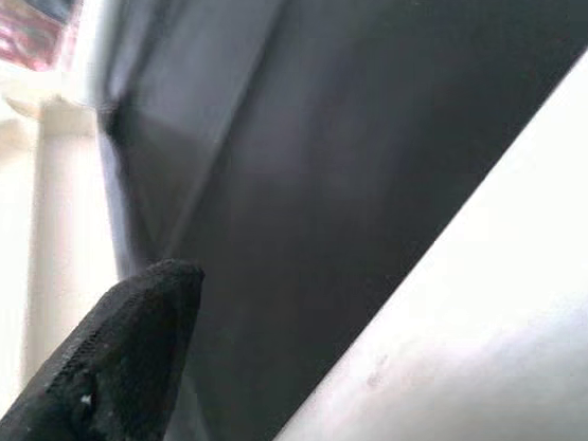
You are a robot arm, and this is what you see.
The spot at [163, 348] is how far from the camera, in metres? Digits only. 0.079
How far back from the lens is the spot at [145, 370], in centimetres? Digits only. 7.3
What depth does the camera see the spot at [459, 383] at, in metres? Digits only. 0.066
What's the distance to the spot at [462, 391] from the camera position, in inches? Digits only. 2.6
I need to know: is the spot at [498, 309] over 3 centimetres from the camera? Yes
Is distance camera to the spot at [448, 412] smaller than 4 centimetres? No
